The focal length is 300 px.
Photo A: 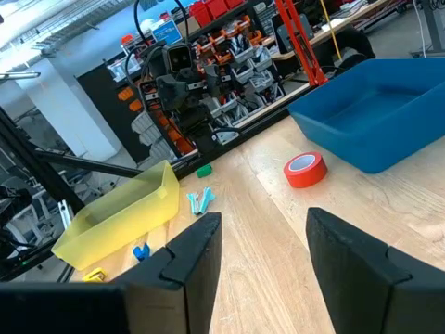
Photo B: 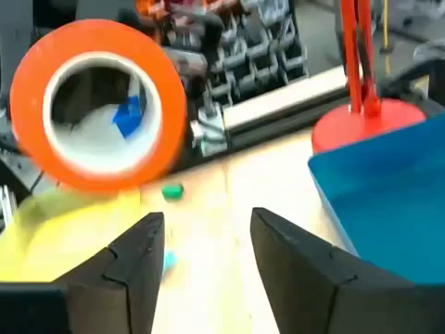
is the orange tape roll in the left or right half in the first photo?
right
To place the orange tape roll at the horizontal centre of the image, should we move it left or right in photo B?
right
